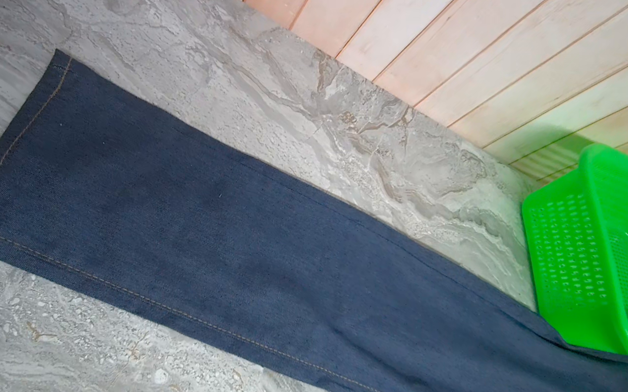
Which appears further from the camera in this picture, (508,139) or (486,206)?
(508,139)

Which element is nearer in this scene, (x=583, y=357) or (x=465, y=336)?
(x=465, y=336)

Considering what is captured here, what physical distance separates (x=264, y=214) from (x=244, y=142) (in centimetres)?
7.2

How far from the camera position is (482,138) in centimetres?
58.3

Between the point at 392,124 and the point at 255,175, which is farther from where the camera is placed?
the point at 392,124

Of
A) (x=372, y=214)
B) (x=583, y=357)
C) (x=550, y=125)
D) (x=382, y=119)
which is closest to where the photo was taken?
(x=372, y=214)

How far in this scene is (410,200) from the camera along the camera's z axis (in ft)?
1.439

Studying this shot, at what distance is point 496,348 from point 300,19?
442 millimetres

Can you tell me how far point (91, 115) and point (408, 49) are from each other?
1.239 feet

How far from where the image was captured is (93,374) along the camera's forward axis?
20.2cm

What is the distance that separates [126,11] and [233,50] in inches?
4.27

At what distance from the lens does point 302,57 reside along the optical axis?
0.415m

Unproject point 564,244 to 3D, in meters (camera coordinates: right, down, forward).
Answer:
(0.314, 0.063, 0.489)

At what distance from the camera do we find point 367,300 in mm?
354

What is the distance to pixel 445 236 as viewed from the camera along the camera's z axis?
454 millimetres

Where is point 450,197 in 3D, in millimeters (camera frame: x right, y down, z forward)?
(173, 6, 481)

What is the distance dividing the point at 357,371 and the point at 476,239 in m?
0.258

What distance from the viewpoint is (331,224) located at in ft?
1.171

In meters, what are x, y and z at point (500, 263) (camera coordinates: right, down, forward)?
(0.245, 0.089, 0.497)

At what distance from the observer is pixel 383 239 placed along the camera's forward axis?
0.388 meters

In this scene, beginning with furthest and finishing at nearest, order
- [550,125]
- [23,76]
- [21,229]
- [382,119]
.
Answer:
[550,125]
[382,119]
[23,76]
[21,229]

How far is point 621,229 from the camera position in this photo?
26.95 inches

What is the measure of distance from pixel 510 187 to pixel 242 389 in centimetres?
49.0
